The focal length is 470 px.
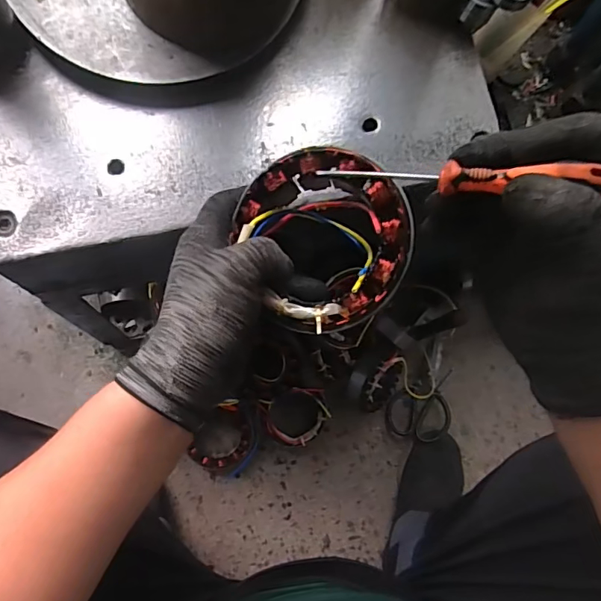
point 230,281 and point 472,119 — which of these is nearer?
point 230,281

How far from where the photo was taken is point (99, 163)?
1.291ft

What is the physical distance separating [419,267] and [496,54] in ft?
1.14

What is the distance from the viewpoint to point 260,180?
0.31 metres

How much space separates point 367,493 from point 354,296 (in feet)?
2.05

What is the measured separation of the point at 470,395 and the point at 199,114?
725 mm

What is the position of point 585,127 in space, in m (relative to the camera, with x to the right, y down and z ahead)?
(0.136, -0.081, 0.252)

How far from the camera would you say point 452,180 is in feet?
0.86

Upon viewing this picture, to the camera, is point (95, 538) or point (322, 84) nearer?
point (95, 538)

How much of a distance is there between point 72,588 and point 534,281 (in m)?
0.31

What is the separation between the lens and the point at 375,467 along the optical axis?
2.709 ft

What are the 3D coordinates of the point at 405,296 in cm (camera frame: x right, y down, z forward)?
(17.9, 0.0, 84.9)

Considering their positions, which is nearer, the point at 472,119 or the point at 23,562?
the point at 23,562

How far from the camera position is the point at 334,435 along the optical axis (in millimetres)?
823

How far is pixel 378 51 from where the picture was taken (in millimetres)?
466

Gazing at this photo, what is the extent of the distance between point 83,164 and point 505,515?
0.50 meters

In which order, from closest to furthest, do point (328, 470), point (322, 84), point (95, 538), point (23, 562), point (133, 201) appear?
point (23, 562) → point (95, 538) → point (133, 201) → point (322, 84) → point (328, 470)

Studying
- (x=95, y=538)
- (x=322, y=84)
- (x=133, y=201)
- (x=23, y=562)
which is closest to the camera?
(x=23, y=562)

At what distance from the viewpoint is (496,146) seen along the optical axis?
26.5 centimetres

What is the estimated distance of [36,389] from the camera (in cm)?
75.2

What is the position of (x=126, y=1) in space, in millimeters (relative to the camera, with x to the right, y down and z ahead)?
(-148, -246, 408)

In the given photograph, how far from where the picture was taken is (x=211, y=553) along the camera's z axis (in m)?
0.73

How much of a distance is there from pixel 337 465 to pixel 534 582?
1.457 ft
